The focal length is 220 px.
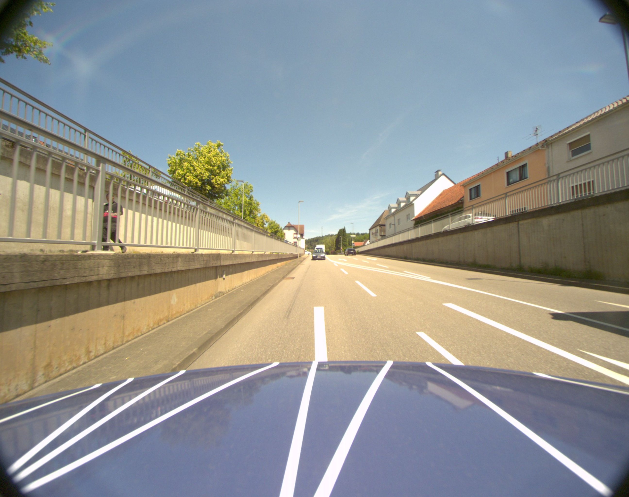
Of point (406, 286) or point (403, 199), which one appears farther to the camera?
point (403, 199)

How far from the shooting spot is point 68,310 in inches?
100

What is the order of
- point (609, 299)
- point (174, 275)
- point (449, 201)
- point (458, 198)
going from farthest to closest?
point (449, 201)
point (458, 198)
point (609, 299)
point (174, 275)

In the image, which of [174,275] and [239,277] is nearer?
[174,275]

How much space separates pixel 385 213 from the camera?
56.7m

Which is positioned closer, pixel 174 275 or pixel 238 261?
pixel 174 275

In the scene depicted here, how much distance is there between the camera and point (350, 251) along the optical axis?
40871 millimetres

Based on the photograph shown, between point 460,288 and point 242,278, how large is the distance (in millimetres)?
8221

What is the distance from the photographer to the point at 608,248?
739 centimetres

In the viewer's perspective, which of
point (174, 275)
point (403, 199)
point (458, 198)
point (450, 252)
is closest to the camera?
point (174, 275)

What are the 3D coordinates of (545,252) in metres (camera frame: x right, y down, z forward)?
(9.83, 0.08, 9.43)

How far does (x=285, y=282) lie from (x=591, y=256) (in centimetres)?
1181

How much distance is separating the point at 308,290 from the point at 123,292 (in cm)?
619

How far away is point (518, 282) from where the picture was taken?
928 cm

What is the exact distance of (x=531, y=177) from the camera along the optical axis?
57.1ft

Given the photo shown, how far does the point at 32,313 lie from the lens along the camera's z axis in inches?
87.1

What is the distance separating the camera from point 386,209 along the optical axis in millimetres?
57952

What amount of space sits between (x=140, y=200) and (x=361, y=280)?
9.31m

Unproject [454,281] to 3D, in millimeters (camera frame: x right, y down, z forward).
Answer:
(6194, 1340, 9849)

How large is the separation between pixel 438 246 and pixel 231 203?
25845mm

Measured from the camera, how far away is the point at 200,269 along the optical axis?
517 centimetres

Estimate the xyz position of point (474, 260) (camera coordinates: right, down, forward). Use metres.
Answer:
(9.81, 0.57, 13.63)

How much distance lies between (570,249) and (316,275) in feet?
36.3
